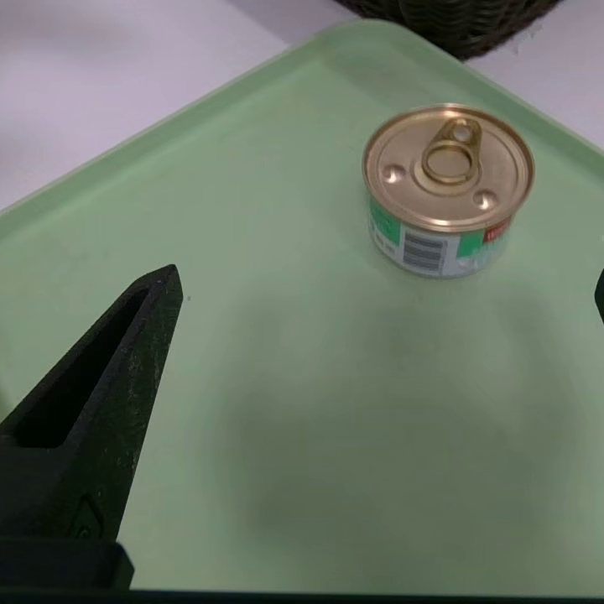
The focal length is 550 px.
**i need the depth for the pale green plastic tray
A) 0.194 meters
B) 0.046 meters
C) 0.095 meters
D) 0.398 meters**
A

**Jaw opening for the small round tin can?
A) 0.026 meters
B) 0.041 meters
C) 0.064 meters
D) 0.016 meters**
C

